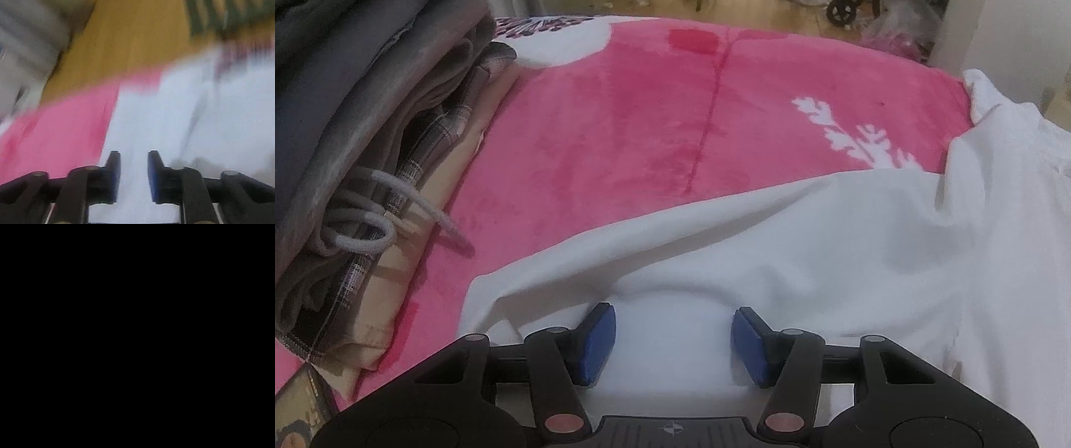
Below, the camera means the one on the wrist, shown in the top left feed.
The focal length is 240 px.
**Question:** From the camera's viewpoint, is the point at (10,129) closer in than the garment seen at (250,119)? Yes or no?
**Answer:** No.

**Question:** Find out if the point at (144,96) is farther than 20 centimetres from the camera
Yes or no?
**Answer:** Yes.

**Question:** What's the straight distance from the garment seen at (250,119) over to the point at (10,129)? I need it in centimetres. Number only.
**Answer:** 43.2

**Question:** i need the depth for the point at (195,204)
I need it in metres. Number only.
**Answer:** 0.071

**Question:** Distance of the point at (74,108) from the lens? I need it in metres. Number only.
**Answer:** 0.347

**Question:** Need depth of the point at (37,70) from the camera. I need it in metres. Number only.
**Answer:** 1.337

